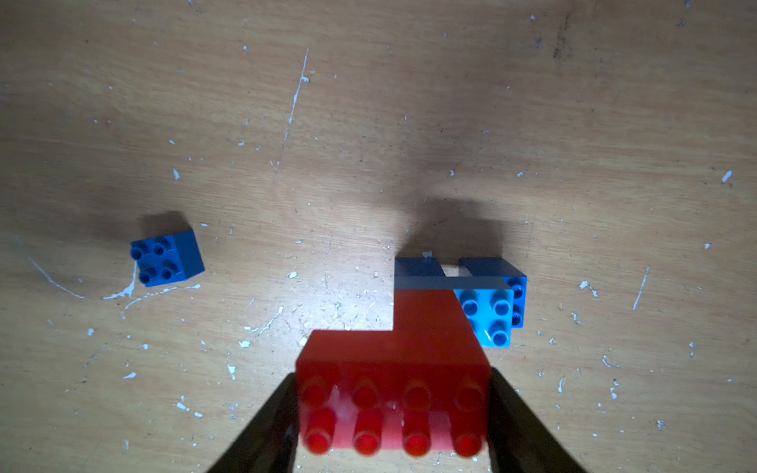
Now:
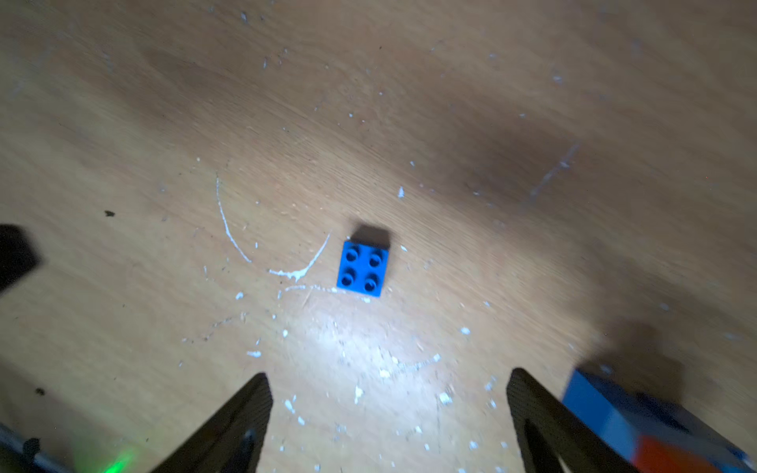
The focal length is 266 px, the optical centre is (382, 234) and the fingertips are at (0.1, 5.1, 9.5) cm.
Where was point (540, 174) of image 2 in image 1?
[289, 97]
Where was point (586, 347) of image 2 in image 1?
[401, 241]
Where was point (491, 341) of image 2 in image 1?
[320, 274]
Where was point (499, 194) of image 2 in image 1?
[261, 134]
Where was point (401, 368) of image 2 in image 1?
[256, 332]
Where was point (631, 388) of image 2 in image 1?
[450, 259]
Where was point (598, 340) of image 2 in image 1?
[409, 231]
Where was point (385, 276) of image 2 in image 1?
[201, 257]
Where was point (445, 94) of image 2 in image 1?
[167, 59]
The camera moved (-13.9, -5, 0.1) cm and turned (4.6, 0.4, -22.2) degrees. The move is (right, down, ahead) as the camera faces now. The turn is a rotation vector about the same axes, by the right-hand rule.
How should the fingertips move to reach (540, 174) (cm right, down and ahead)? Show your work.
In image 1: (289, 97)
Lens distortion: small
Without the rotation = (289, 97) rotated by (-4.6, -0.4, 22.2) degrees = (343, 98)
Parallax in x = 343 - 540 = -197 px
Pixels from centre = 343 - 382 = -39 px
Depth = (focal length * move right - pixels from centre * move ahead) / parallax = (266 * (-13.9) - (-39) * 0.1) / (-197) = (-3697.4 - (-3.9)) / (-197) = -3693.5 / (-197) = 18.7 cm
Right of the camera ~ 11.1 cm
Down from the camera ~ -4.0 cm
Offset = (right, down, depth) - fingertips = (11.1, -4.0, 18.7) - (0.1, 5.1, 9.5) = (11.0, -9.1, 9.2) cm
Would the fingertips close on that exact spot? no
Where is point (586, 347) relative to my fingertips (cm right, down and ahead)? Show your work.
In image 1: (401, 241)
Lens distortion: small
Without the rotation = (401, 241) rotated by (-4.6, -0.4, 22.2) degrees = (391, 268)
Parallax in x = 391 - 586 = -195 px
Pixels from centre = 391 - 382 = 9 px
Depth = (focal length * move right - pixels from centre * move ahead) / parallax = (266 * (-13.9) - 9 * 0.1) / (-195) = (-3697.4 - 0.9) / (-195) = -3698.3 / (-195) = 19.0 cm
Right of the camera ~ 14.5 cm
Down from the camera ~ 7.5 cm
Offset = (right, down, depth) - fingertips = (14.5, 7.5, 19.0) - (0.1, 5.1, 9.5) = (14.4, 2.4, 9.5) cm
Would the fingertips close on that exact spot? no
